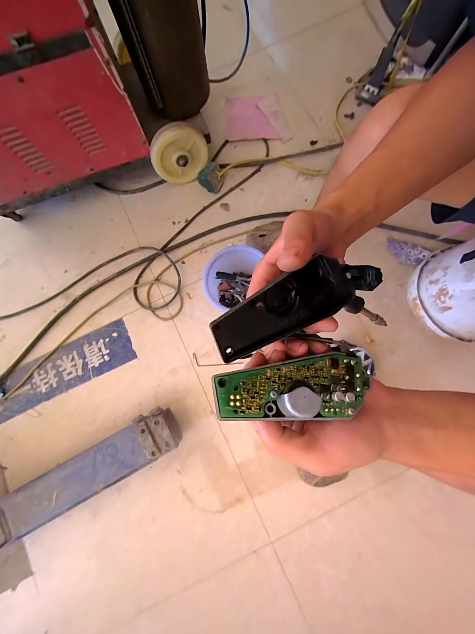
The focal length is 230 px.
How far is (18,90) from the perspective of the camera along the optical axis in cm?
52.3

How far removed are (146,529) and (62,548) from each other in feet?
0.806

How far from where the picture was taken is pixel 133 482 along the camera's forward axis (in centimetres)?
69.4

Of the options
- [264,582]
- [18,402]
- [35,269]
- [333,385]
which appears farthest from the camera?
[35,269]

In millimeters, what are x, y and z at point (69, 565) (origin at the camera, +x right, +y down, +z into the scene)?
(-479, 707, 663)

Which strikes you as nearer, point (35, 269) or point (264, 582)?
point (264, 582)

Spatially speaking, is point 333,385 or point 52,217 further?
point 52,217

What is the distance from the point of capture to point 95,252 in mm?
851

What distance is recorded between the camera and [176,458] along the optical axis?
71.1 cm

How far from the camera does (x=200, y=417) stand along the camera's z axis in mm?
728

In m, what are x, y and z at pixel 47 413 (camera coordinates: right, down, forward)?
(-0.609, 0.308, 0.747)

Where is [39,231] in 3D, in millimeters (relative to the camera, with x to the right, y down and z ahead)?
(-760, -327, 893)

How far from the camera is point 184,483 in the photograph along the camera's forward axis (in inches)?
27.41

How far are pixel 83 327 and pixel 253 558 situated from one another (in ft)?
2.856

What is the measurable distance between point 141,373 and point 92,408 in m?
0.189

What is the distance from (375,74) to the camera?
0.867 metres

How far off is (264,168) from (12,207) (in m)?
0.878

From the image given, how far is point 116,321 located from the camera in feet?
2.587

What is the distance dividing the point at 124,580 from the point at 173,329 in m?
0.713

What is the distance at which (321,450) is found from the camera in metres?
0.159

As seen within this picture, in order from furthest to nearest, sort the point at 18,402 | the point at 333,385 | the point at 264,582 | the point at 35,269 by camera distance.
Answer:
the point at 35,269, the point at 18,402, the point at 264,582, the point at 333,385

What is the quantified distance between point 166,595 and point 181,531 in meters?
0.162
